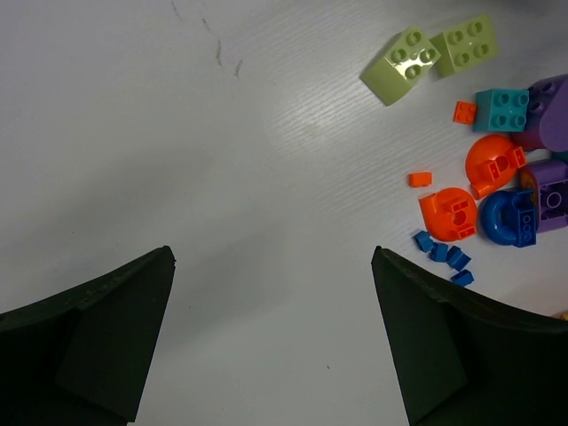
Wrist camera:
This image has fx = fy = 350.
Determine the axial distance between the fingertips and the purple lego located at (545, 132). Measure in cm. 13.2 centimeters
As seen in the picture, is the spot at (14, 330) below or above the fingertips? below
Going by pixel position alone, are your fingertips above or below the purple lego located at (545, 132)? below
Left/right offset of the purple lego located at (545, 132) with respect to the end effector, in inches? 8.0 inches to the right
